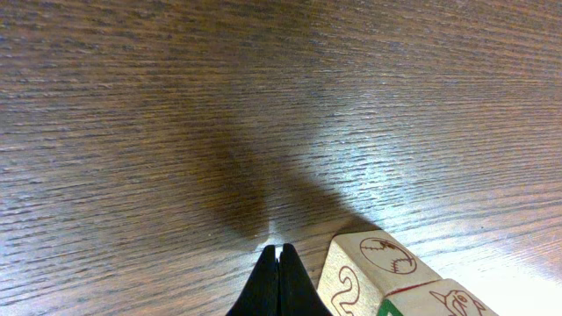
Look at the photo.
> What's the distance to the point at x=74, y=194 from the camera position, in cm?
Maybe 7.3 cm.
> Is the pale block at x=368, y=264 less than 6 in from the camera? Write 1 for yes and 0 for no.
1
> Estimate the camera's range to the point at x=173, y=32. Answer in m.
The camera is 0.069 m from the point at x=173, y=32.
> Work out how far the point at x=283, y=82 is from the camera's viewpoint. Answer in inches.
The point at x=283, y=82 sits about 3.3 in away.
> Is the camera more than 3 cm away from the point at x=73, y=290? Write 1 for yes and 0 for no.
1
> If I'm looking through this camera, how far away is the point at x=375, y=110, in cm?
Approximately 10.0 cm.
